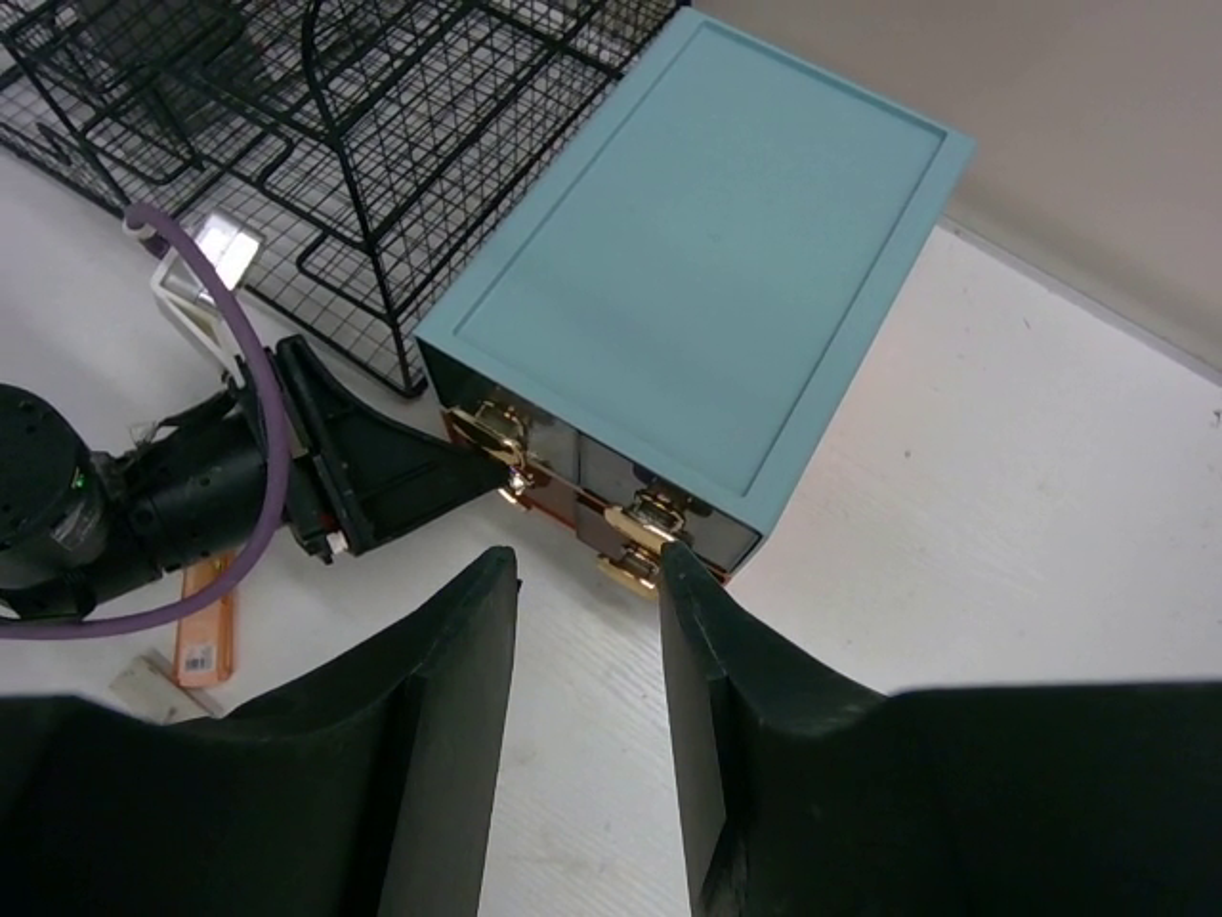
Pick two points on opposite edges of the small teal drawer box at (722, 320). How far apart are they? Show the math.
True span ≈ 16.0 cm
Edges: (514, 210), (846, 387)
Span in the image = √((846 − 514)² + (387 − 210)²) = 376 px
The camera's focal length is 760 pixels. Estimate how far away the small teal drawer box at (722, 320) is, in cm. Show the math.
Distance from the camera = focal length × true span / span in the image = 760 × 16.0 / 376 = 32.3 cm
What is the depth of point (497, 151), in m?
0.526
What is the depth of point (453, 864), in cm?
8.9
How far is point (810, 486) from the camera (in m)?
0.447
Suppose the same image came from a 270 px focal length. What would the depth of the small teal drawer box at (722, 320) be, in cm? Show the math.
Distance from the camera = focal length × true span / span in the image = 270 × 16.0 / 376 = 11.5 cm
